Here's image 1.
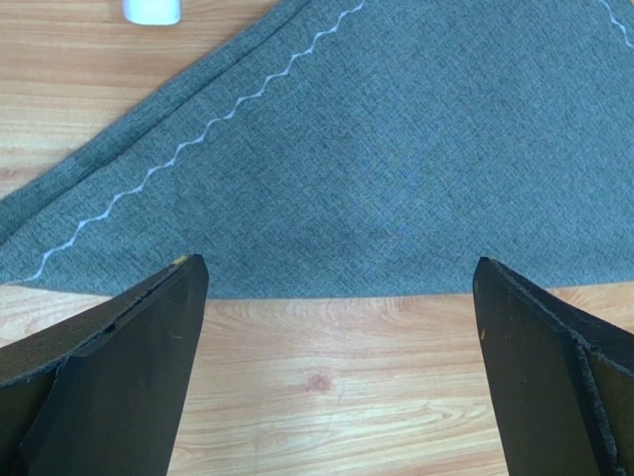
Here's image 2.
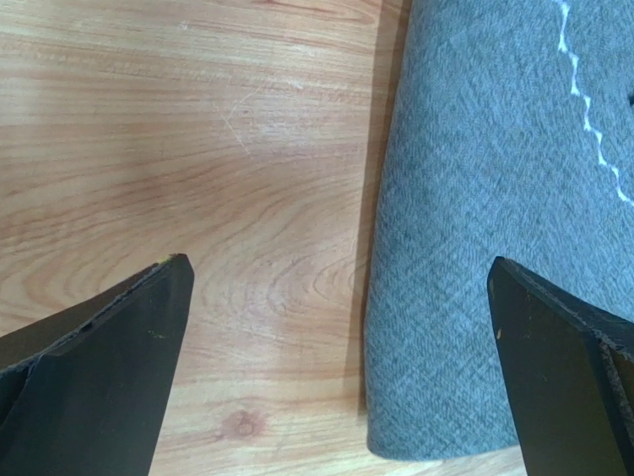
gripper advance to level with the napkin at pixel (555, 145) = 78 millimetres
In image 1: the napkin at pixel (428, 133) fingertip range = 246 millimetres
